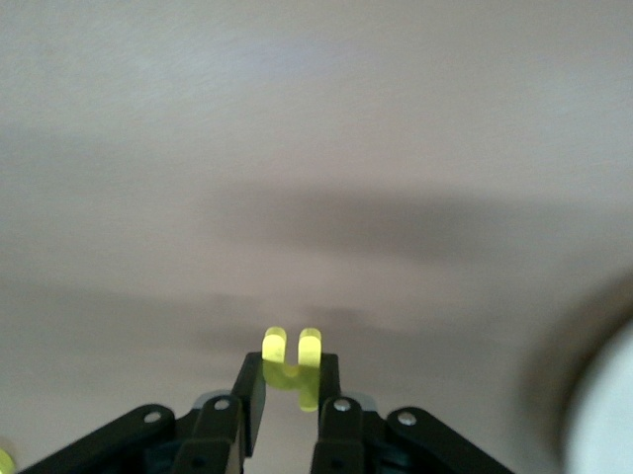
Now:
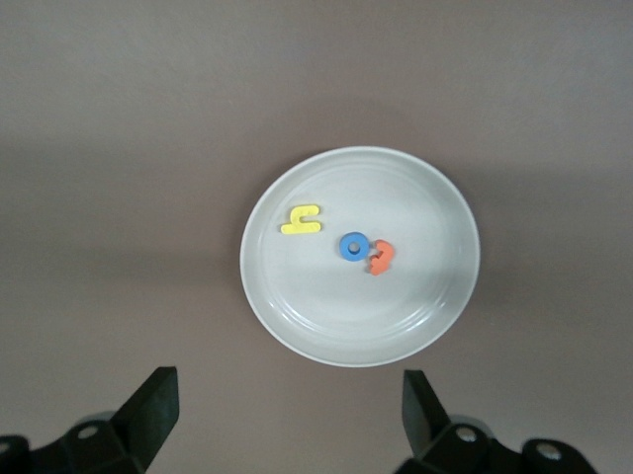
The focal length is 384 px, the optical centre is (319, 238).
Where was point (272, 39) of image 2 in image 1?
out of view
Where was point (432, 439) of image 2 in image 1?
on the gripper
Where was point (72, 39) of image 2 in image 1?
[378, 33]
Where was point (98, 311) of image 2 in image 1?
[285, 460]
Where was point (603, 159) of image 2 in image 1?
out of view
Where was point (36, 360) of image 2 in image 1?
out of view
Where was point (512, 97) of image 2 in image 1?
out of view
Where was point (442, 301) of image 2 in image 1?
out of view
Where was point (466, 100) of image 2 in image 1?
out of view
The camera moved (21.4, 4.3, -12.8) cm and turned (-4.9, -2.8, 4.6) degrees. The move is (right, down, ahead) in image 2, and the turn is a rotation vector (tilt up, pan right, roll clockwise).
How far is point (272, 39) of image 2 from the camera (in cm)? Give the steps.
Same point in image 1: out of view, so can't triangulate
Estimated depth ≈ 28.5 cm
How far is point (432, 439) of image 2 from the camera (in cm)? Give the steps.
Same point in image 1: it moves with the camera, so can't triangulate
Estimated depth ≈ 11.2 cm
